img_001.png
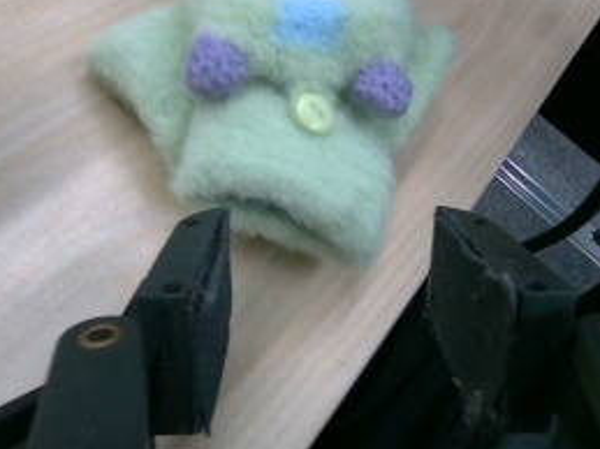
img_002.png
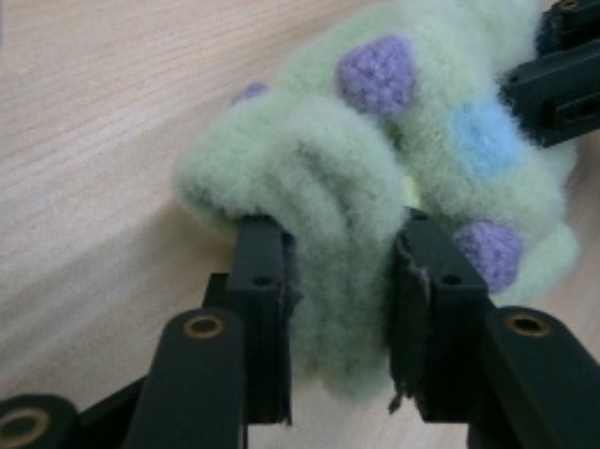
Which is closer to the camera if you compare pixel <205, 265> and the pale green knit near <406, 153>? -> pale green knit near <406, 153>
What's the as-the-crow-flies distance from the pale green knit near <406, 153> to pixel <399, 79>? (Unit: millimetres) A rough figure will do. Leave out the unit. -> 14
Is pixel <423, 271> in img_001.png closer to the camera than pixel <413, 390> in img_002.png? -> no
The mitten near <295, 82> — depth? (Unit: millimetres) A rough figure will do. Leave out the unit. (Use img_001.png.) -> 139
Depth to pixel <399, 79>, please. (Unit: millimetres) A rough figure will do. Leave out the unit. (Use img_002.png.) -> 88
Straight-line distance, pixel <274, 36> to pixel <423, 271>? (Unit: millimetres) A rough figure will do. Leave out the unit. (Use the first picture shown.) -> 88
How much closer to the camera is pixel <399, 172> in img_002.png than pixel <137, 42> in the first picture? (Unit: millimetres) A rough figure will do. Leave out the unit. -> 60
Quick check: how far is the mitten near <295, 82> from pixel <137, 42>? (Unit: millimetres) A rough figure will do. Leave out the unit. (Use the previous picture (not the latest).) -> 51
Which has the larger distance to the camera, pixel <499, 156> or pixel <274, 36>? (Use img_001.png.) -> pixel <499, 156>
